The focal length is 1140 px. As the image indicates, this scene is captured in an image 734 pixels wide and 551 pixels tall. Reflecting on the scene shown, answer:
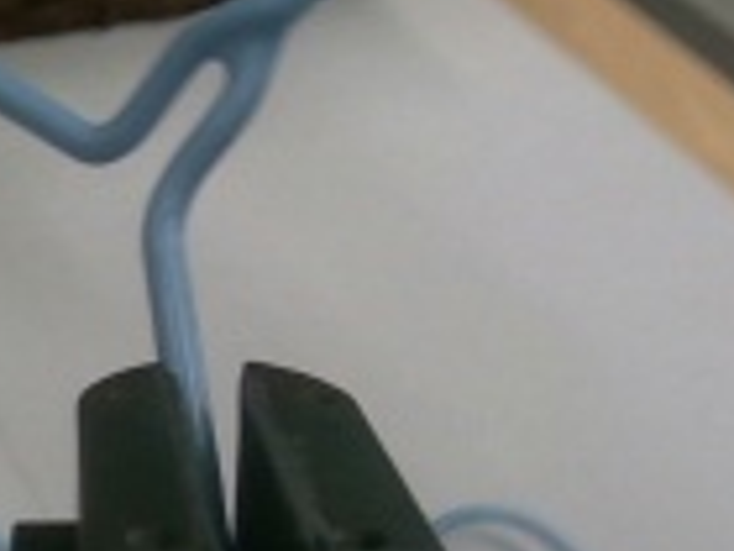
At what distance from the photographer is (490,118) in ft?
1.498

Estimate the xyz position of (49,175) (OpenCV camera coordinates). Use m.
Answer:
(-0.101, -0.033, 0.358)

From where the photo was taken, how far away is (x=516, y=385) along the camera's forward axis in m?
0.357

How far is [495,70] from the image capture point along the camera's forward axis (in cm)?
48.2

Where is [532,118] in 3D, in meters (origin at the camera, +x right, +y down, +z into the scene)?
(0.059, -0.058, 0.465)

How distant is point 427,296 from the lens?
373 millimetres

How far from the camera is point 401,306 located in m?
0.366

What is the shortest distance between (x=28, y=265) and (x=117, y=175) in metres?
0.053

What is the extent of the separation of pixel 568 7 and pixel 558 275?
0.218 metres

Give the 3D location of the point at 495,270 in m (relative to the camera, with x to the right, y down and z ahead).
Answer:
(0.040, -0.001, 0.393)

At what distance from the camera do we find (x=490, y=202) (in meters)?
0.419

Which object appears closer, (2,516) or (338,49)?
(2,516)

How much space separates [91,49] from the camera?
16.30 inches

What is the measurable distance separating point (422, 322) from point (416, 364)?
19 millimetres

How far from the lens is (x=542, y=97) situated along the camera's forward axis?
47.7cm

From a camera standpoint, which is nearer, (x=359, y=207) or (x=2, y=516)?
(x=2, y=516)

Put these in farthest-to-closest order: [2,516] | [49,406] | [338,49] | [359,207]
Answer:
[338,49] > [359,207] > [49,406] > [2,516]

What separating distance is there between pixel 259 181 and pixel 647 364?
0.444 ft

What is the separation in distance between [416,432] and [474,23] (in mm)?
229

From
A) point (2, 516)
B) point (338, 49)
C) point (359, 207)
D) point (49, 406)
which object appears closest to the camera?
point (2, 516)

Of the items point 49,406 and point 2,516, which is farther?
point 49,406

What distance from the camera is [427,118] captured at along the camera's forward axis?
44.5cm

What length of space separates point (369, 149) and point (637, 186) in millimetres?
101
